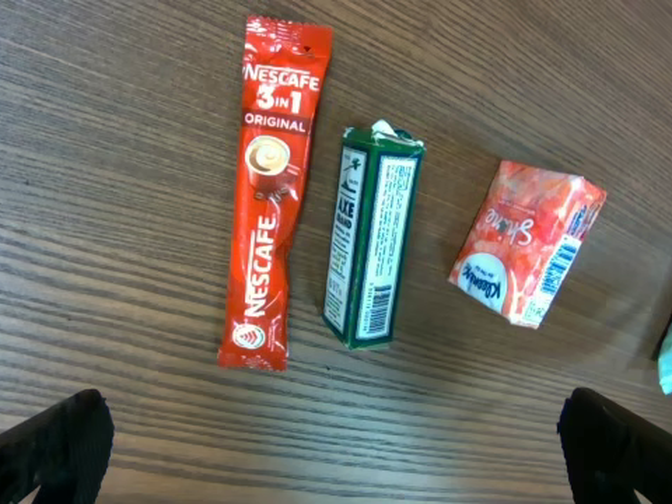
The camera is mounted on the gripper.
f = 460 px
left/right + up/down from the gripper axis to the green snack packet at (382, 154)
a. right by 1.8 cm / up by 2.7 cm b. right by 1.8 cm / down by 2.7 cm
a
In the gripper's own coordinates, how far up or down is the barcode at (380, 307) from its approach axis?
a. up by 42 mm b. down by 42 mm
b
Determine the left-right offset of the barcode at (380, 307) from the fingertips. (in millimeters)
right by 19 mm
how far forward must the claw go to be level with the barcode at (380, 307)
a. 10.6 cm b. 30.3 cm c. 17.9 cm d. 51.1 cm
a
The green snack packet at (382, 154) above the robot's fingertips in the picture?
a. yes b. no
a
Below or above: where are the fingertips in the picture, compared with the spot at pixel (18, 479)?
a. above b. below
a
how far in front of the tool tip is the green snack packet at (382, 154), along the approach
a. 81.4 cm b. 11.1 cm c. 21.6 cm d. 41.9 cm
b
